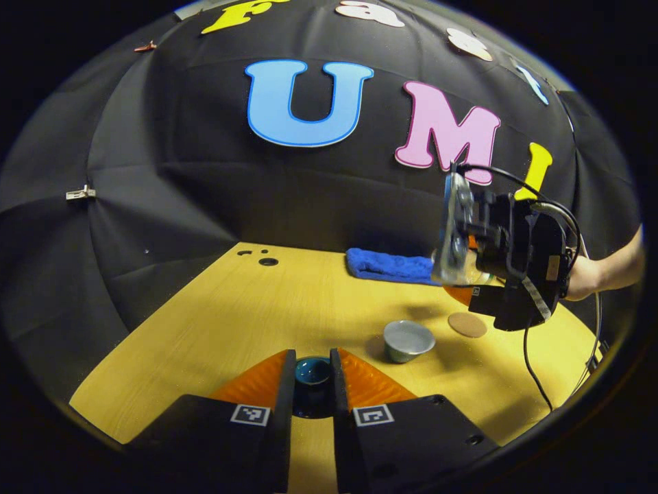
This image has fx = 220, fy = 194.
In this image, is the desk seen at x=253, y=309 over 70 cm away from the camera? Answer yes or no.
no

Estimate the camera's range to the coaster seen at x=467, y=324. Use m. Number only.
0.375

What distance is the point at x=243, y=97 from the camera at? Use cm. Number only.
42.5

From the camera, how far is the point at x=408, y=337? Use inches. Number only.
11.7

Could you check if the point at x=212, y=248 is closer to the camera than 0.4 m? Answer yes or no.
no

